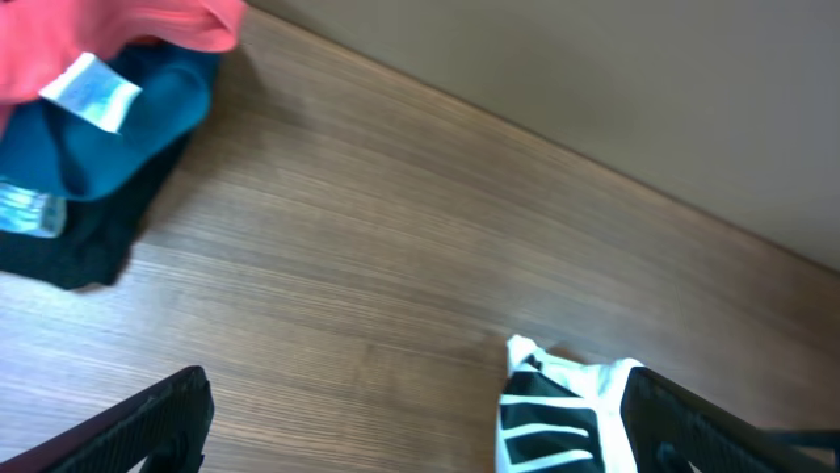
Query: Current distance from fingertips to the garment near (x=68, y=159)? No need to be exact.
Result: Approximately 29 cm.
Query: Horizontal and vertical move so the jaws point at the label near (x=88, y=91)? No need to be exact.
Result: The offset is 20 cm to the left and 4 cm up.
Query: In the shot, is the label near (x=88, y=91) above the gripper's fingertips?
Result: Yes.
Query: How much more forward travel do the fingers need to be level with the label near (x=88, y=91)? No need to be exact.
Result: 19 cm forward.
